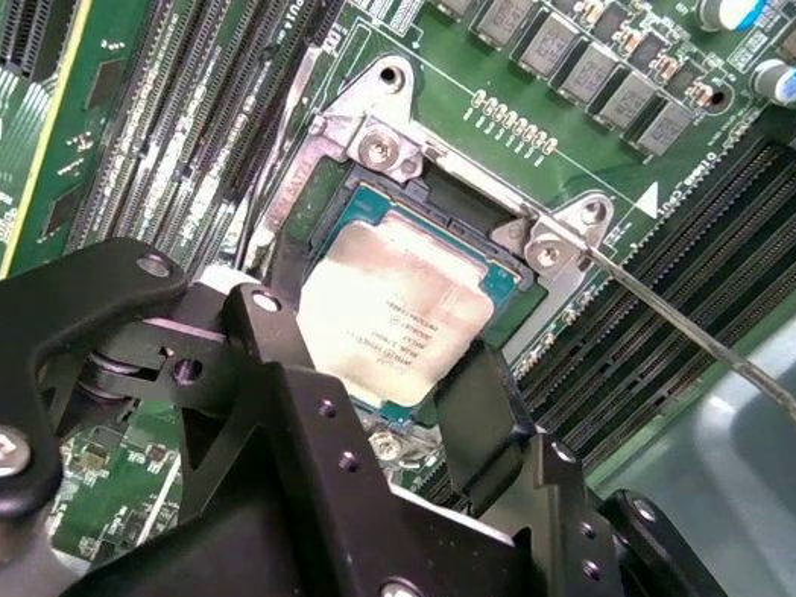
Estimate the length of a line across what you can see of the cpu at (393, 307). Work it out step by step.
True size: about 4.4 cm
Endpoints: (317, 263), (465, 349)
Apparent size = sqrt((465 - 317)^2 + (349 - 263)^2) = 171 px
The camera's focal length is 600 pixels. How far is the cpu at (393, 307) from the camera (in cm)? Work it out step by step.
Distance = focal length * true size / apparent size = 600 * 4.4 / 171 = 15.4 cm
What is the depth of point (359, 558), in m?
0.067
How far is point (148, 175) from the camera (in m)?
0.138
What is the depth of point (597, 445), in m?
0.177
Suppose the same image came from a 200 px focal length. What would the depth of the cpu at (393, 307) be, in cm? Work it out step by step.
Distance = focal length * true size / apparent size = 200 * 4.4 / 171 = 5.1 cm
